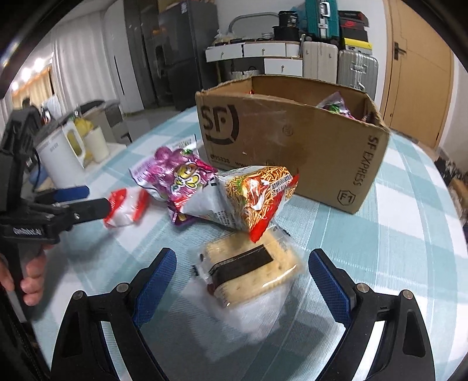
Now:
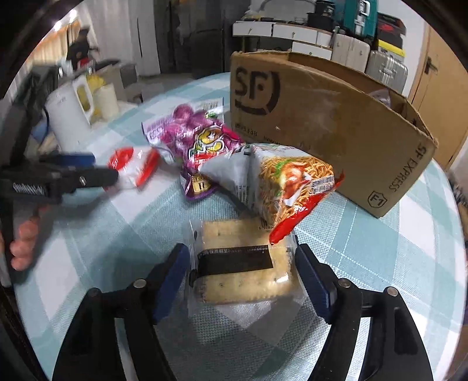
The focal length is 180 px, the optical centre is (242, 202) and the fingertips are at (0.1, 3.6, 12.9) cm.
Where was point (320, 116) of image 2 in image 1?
[275, 135]
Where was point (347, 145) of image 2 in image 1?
[306, 154]
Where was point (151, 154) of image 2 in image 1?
[141, 193]
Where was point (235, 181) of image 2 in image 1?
[212, 210]
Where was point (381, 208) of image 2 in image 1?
[353, 204]
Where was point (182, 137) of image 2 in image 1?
[163, 176]
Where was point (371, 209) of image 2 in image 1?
[343, 208]
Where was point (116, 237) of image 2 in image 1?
[121, 266]
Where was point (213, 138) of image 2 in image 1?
[190, 173]
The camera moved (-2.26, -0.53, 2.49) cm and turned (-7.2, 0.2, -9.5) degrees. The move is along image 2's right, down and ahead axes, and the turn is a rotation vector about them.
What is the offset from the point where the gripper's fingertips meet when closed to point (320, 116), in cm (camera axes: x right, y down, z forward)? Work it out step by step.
Same point in image 1: (275, 135)
Lens distortion: too large to triangulate
Depth ≈ 13.2 cm
Right of the camera ≈ 6.7 cm
Down from the camera ≈ -7.4 cm
From the fingertips = (right, down, depth) − fingertips = (6.7, -7.4, 13.2) − (0.1, 3.6, 12.9) = (6.6, -11.0, 0.3) cm
Between the fingers? no
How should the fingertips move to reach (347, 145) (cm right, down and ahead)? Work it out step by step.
Same point in image 1: (306, 154)
Lens distortion: too large to triangulate
Depth ≈ 13.1 cm
Right of the camera ≈ 9.2 cm
Down from the camera ≈ -4.9 cm
From the fingertips = (right, down, depth) − fingertips = (9.2, -4.9, 13.1) − (0.1, 3.6, 12.9) = (9.1, -8.5, 0.2) cm
Between the fingers? no
